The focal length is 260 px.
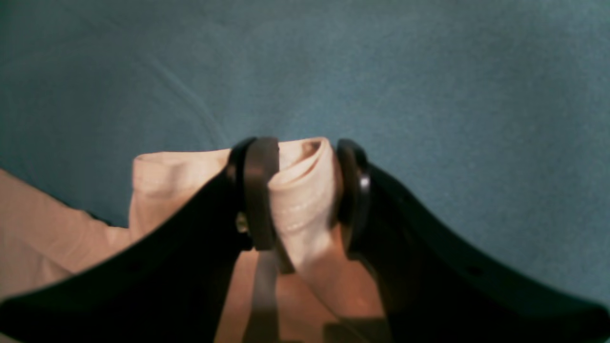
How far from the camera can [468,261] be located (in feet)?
0.188

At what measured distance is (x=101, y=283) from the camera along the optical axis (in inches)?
1.98

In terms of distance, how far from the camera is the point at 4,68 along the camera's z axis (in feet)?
0.586

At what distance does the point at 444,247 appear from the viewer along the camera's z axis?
0.201 feet

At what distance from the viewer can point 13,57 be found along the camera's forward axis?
17.8cm

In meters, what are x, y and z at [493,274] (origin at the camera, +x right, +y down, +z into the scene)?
(0.039, 0.021, 0.053)

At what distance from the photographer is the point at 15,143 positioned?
18.6 cm

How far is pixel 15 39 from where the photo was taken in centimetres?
17.7

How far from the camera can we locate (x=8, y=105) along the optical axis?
181mm

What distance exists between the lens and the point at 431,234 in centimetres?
6.5
